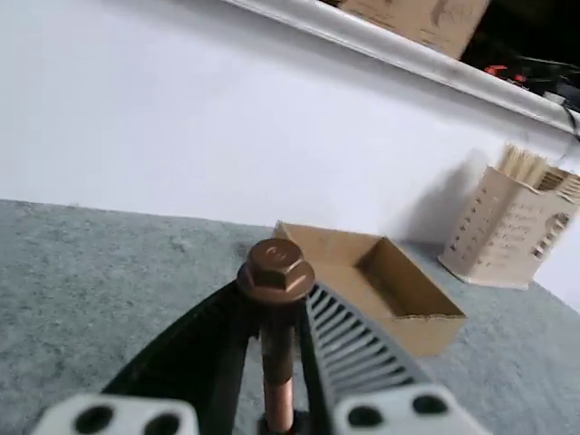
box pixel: (x=381, y=285)
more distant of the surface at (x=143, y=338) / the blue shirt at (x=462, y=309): no blue shirt in view
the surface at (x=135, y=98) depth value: 43 cm
